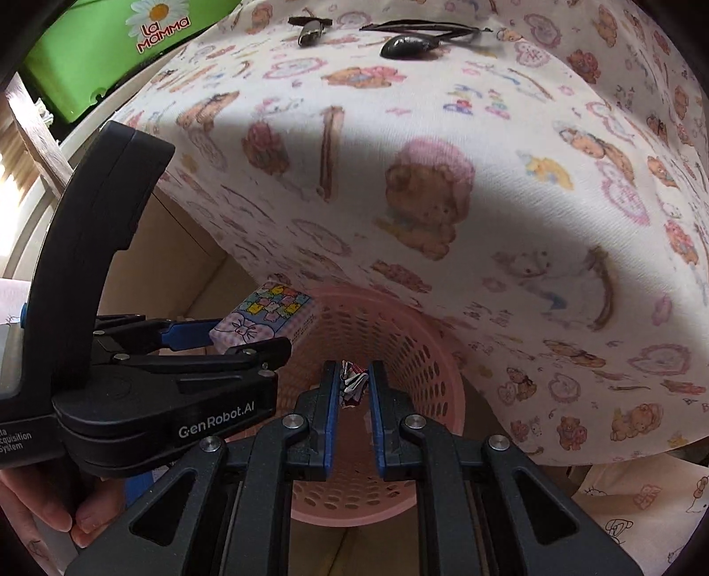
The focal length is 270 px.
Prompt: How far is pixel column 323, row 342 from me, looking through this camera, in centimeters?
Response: 37.1

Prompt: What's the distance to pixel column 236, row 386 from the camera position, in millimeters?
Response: 88

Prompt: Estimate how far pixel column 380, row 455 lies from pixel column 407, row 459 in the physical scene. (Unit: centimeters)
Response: 0.8

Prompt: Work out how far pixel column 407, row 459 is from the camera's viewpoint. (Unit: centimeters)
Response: 6.4

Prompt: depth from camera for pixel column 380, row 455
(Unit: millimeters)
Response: 66

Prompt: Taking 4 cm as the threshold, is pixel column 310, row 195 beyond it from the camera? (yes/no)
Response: Yes.

